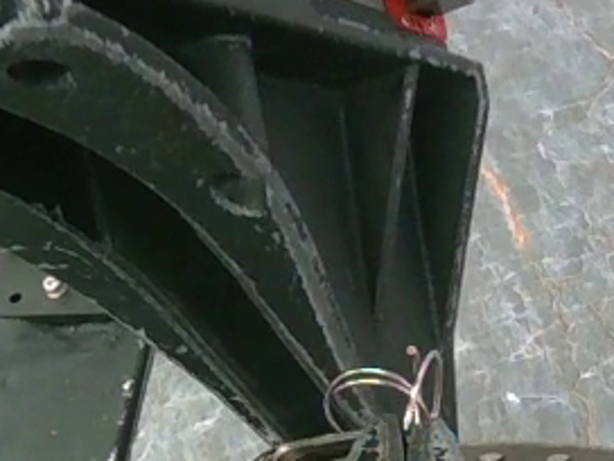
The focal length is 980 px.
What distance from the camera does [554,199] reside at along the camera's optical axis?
1.491ft

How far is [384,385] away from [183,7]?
7.1 centimetres

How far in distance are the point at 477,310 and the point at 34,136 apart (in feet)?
0.984

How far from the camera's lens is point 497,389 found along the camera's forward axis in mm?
394

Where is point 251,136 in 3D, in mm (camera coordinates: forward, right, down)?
(133, -7, -12)

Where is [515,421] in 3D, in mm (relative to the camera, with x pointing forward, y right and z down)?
(382, 85, 77)

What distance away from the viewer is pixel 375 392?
0.163m

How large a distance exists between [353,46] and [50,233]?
0.055 m

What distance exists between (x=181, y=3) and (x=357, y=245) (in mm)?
58

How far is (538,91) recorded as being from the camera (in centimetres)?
50.4

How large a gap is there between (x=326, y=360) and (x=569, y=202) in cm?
31.9

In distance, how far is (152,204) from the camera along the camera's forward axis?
0.161 m

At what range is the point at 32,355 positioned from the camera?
0.457m

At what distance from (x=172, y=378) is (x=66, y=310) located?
0.212 ft

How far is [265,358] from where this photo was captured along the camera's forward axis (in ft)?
0.573

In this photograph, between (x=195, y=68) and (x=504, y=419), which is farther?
(x=504, y=419)

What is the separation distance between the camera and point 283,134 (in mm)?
154

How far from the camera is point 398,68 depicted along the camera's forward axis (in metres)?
0.165

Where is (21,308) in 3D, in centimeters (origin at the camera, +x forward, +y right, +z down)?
(47.2, -13.2, 3.8)
